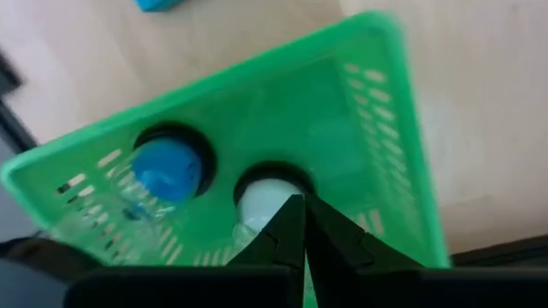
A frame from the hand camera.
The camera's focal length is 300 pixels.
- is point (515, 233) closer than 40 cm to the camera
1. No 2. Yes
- 2.
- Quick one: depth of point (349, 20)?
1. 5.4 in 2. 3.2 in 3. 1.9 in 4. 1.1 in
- 2.
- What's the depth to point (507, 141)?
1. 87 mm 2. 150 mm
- 2.
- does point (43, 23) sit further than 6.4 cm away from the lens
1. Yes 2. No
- 1.
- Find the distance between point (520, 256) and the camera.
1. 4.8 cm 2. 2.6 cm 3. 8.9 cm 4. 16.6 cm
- 4.
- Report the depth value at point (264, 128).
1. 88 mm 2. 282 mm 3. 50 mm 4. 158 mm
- 4.
